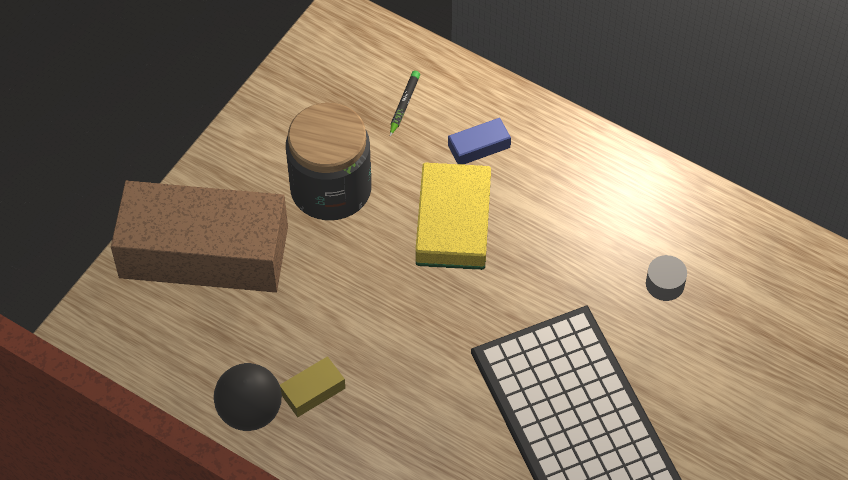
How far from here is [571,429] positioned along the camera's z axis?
1.916 metres

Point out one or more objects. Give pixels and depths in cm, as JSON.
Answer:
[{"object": "block", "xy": [312, 386], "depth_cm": 193.8}, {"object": "pen", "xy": [404, 101], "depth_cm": 213.5}]

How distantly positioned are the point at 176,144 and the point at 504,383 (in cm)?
138.3

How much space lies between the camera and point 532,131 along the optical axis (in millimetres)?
2125

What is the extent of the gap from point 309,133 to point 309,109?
3.0cm

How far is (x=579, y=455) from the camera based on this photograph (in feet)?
6.238

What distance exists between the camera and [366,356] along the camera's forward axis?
1979mm

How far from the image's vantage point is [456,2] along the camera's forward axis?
2.661 m

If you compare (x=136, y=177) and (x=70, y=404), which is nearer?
(x=70, y=404)

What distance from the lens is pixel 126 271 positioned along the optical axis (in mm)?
2013

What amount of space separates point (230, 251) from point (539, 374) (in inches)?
13.17

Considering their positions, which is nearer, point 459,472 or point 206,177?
point 459,472

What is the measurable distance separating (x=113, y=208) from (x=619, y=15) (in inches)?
40.28

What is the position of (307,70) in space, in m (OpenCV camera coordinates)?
(-0.129, -0.188, 2.169)

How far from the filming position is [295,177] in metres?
2.017

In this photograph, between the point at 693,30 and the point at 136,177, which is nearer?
the point at 693,30

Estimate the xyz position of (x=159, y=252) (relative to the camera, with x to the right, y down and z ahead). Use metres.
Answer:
(-0.267, 0.013, 1.973)

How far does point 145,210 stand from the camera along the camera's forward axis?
6.550ft
